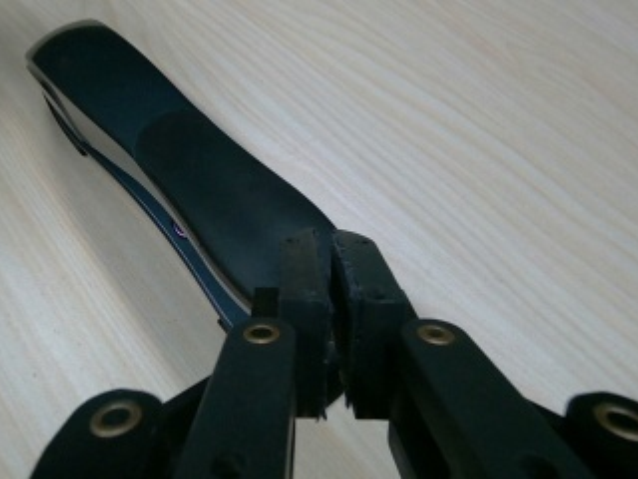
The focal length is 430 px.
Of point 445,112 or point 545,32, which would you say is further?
point 545,32

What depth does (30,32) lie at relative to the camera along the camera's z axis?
0.281 m

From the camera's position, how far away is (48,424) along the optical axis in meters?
0.188

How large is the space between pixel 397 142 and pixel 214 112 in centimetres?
11.1

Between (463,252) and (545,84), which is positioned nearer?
(463,252)

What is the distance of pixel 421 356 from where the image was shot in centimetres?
6.8

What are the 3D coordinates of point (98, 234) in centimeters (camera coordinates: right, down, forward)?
(-11.9, -0.3, 22.5)

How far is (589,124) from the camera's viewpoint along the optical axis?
0.869 ft

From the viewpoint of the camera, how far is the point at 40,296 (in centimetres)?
21.0

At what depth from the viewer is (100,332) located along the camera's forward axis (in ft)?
0.673

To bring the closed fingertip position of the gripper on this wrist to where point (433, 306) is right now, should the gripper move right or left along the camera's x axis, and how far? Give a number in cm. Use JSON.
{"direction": "right", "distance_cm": 5.6}

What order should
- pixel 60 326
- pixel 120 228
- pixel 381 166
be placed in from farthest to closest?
pixel 381 166, pixel 120 228, pixel 60 326

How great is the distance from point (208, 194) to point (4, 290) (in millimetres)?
134

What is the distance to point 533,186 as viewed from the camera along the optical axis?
0.811 ft

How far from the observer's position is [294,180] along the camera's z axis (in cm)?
24.3

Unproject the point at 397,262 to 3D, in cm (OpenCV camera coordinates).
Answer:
(4.0, 1.2, 22.6)

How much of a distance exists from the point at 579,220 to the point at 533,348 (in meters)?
0.077

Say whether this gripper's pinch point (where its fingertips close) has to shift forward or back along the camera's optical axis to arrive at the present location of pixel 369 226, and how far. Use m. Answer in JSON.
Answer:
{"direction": "forward", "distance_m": 0.121}

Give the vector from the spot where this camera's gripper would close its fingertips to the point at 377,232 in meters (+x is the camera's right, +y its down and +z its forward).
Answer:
(0.030, -0.010, 0.120)

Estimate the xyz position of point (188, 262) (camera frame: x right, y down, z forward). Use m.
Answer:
(-0.064, 0.011, 0.207)

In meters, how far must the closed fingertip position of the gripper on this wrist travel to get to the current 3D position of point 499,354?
0.138

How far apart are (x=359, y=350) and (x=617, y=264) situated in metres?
0.210

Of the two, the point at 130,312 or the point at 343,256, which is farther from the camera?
the point at 130,312

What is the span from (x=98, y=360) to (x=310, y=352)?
0.164 metres

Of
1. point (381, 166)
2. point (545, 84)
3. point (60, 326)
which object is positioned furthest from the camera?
point (545, 84)

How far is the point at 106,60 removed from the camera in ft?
0.662
